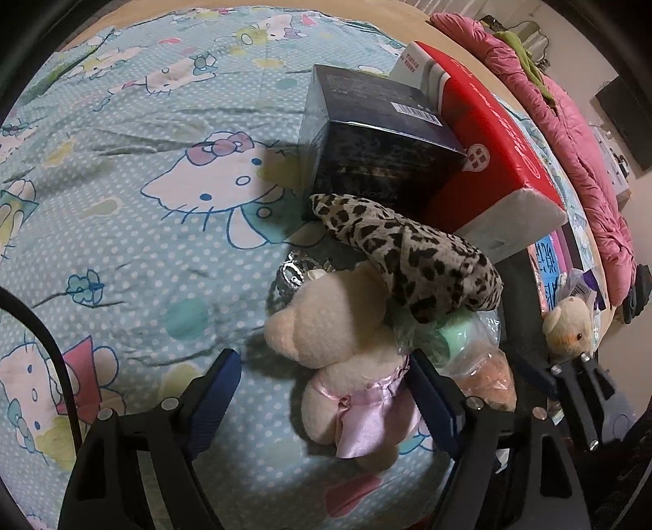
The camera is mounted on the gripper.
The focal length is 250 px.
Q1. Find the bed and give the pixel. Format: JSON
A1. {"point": [135, 253]}

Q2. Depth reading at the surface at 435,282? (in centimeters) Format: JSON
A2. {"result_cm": 6.9}

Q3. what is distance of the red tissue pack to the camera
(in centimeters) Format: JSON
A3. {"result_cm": 8.9}

